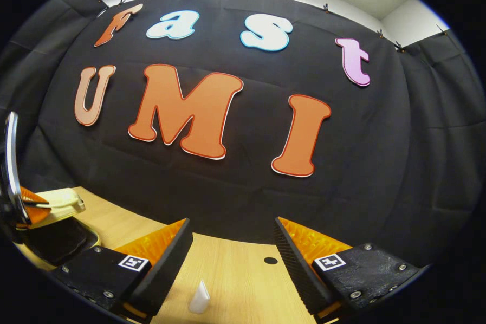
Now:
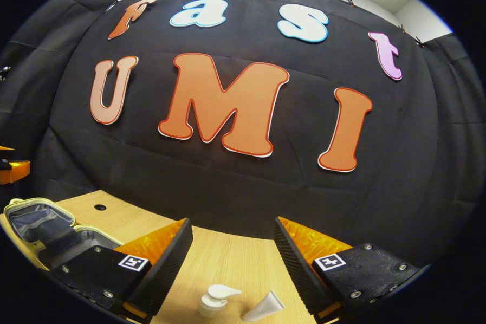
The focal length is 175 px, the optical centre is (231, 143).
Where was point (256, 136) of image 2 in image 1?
[210, 140]
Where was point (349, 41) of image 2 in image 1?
[312, 49]
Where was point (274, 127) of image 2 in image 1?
[227, 132]
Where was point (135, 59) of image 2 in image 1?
[113, 68]
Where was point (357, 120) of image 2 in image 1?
[313, 126]
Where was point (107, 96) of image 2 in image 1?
[88, 100]
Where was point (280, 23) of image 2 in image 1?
[243, 33]
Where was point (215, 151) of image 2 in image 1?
[176, 153]
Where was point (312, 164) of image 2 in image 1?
[265, 168]
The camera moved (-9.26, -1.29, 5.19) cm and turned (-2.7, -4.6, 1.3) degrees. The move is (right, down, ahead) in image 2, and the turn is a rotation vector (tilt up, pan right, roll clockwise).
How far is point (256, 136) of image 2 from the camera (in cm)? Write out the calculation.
Match in image 1: (210, 140)
Lens distortion: small
Without the rotation = (210, 140) rotated by (2.7, 4.6, -1.3) degrees = (224, 132)
Parallax in x = 224 - 256 = -32 px
Pixels from centre = 224 - 231 = -7 px
Depth = (focal length * move right - pixels from centre * move ahead) / parallax = (175 * (-9.26) - (-7) * 5.19) / (-32) = (-1620.5 - (-36.33)) / (-32) = -1584.17 / (-32) = 49.5 cm
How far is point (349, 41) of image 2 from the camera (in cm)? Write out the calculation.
Match in image 1: (312, 49)
Lens distortion: too large to triangulate
Estimated depth ~ 42.8 cm
